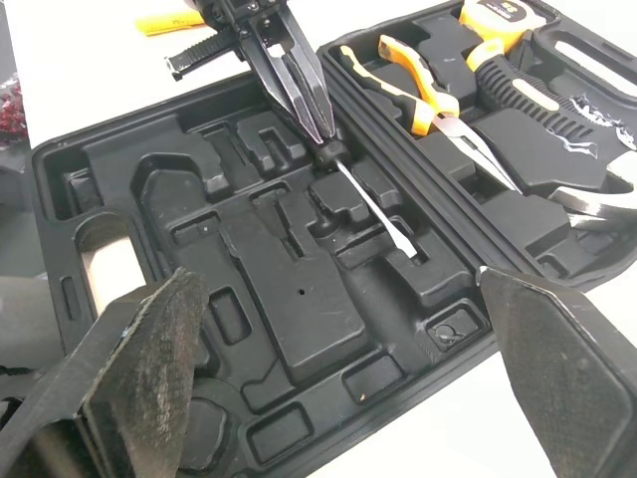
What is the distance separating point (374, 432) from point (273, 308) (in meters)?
0.068

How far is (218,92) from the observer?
26.0 cm

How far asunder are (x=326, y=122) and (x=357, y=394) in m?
0.152

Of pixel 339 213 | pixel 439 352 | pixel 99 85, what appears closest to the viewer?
pixel 439 352

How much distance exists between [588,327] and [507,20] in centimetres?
29.8

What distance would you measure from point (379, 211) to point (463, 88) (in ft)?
0.392

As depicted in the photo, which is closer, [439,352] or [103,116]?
[439,352]

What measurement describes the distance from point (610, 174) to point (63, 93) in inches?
14.91

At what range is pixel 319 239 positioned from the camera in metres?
0.208

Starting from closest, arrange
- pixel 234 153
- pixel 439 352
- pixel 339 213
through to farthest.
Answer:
pixel 439 352 → pixel 339 213 → pixel 234 153

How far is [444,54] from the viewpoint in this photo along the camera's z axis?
0.273 m

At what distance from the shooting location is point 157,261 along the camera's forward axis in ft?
0.635

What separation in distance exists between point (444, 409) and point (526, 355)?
9.3 cm

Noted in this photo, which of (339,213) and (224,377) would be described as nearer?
(224,377)

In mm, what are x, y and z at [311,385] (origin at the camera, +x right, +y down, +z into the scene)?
(-2, 62, 166)

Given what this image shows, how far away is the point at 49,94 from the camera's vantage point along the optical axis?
299 millimetres

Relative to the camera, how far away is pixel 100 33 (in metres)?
0.347

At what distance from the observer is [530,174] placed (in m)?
0.210

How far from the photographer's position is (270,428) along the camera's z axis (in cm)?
16.1

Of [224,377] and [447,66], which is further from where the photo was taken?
[447,66]

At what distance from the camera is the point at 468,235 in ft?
0.618

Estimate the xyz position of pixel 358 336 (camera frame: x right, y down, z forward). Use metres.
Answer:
(0.019, 0.042, 0.171)

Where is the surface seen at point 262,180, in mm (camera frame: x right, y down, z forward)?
(-33, -37, 239)
